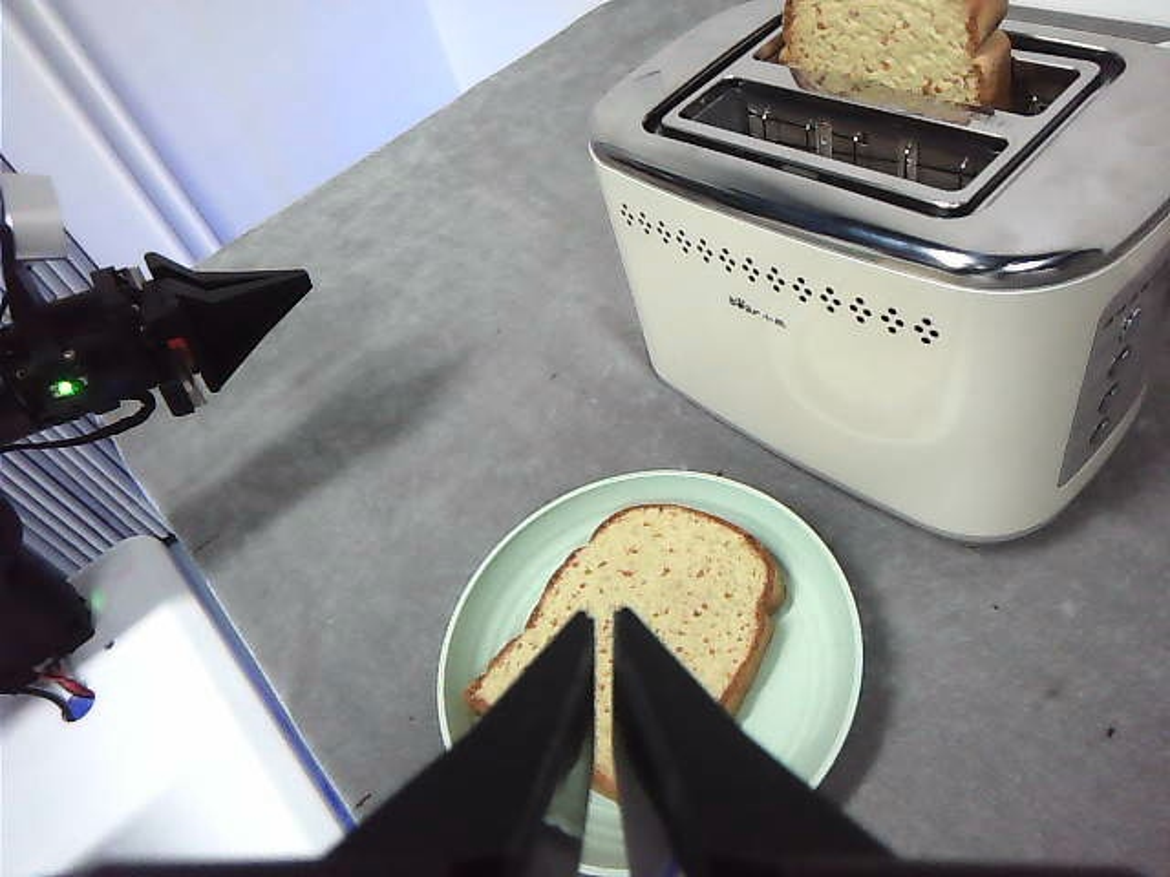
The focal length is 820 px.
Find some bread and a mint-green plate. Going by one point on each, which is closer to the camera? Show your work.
Bread: pixel (940, 50), depth ≈ 33.3 cm
Mint-green plate: pixel (797, 707), depth ≈ 37.0 cm
Comparison: 33.3 < 37.0
Answer: bread
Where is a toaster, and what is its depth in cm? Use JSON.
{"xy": [911, 293], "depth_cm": 29.3}
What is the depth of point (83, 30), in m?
1.141
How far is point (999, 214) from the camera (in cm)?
28.0
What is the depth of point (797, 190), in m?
0.316
